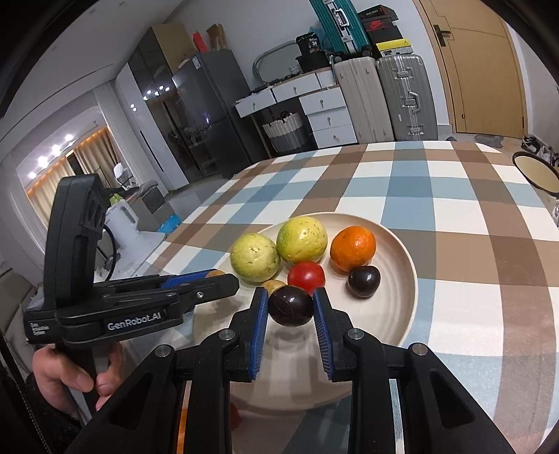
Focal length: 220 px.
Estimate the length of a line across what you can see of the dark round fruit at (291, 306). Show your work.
True size ≈ 2.6 cm
Edge pixels: (291, 285), (291, 327)
Apparent size = 327 - 285 = 42 px
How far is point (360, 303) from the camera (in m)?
0.17
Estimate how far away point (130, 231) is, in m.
0.94
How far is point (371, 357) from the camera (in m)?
0.07
